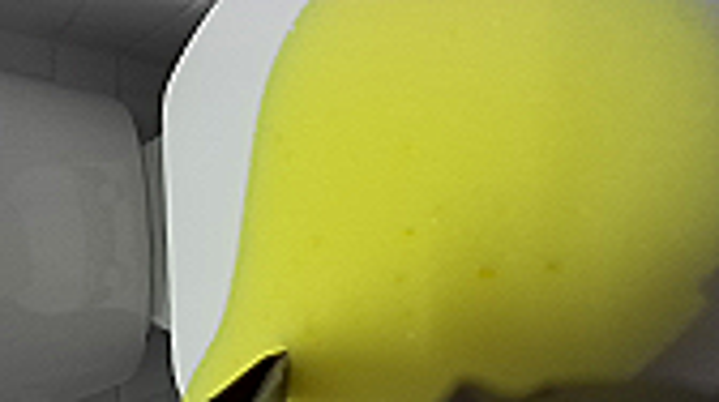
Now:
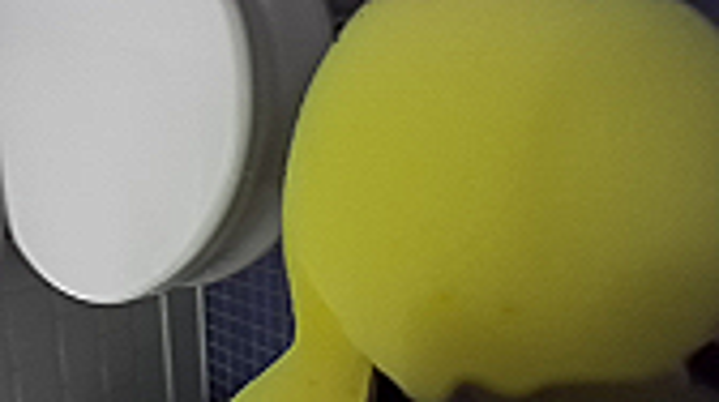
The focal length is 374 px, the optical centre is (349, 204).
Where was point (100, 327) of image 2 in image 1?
out of view
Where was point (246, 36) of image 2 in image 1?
out of view
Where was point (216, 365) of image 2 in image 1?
out of view
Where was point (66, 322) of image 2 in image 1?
out of view
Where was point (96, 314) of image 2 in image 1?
out of view
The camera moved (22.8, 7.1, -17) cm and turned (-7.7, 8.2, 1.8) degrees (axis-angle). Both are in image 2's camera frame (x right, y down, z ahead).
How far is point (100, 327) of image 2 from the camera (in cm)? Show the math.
Match in image 1: out of view, so can't triangulate
Estimated depth ~ 85.0 cm
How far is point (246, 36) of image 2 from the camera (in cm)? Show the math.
Match in image 1: out of view, so can't triangulate
Estimated depth ~ 22.7 cm
